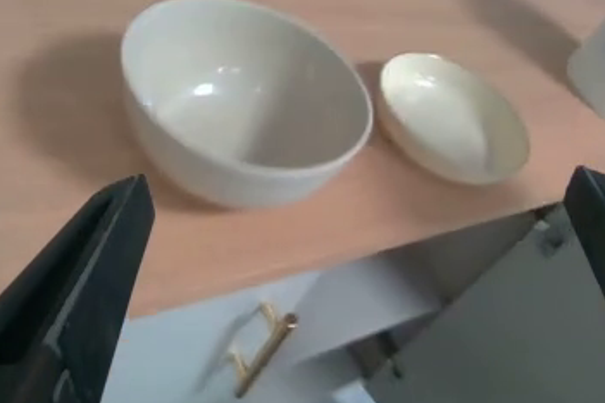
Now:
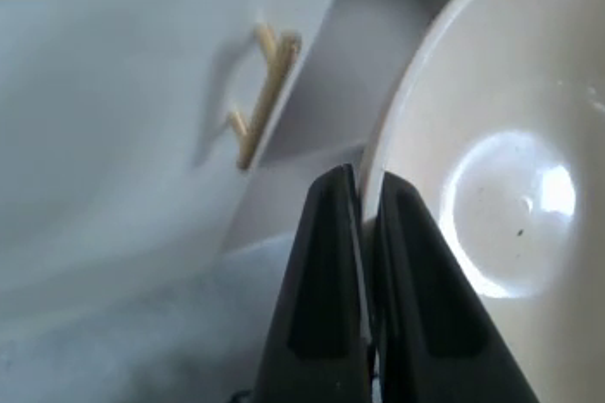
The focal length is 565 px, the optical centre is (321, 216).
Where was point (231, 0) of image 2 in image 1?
[248, 298]
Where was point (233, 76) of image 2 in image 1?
[239, 333]
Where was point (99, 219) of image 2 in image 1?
out of view
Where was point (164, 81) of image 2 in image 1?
[194, 344]
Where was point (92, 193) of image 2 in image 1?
out of view
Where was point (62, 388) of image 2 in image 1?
out of view
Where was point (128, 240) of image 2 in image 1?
out of view
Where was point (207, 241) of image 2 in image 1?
out of view
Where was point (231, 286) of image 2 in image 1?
out of view
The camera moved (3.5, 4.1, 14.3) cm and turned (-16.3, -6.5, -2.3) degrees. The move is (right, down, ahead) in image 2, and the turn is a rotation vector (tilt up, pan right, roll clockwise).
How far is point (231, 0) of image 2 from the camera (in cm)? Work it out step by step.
In image 1: (248, 298)
Lens distortion: small
With the camera's turn undone = (248, 298) rotated by (16.3, 6.5, 2.3) degrees = (313, 134)
Parallax in y = 134 - 0 = 134 px
Pixels from centre = 134 - 216 = -82 px
Depth = (focal length · move down - pixels from centre · move ahead) / parallax = (565 · 4.1 - (-82) · 14.3) / 134 = (2316.5 - (-1172.6)) / 134 = 3489.1 / 134 = 26.0 cm
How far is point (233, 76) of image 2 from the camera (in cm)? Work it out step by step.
In image 1: (239, 333)
Lens distortion: small
With the camera's turn undone = (239, 333) rotated by (16.3, 6.5, 2.3) degrees = (304, 168)
Parallax in y = 168 - 76 = 92 px
Pixels from centre = 168 - 216 = -48 px
Depth = (focal length · move down - pixels from centre · move ahead) / parallax = (565 · 4.1 - (-48) · 14.3) / 92 = (2316.5 - (-686.4)) / 92 = 3002.9 / 92 = 32.6 cm
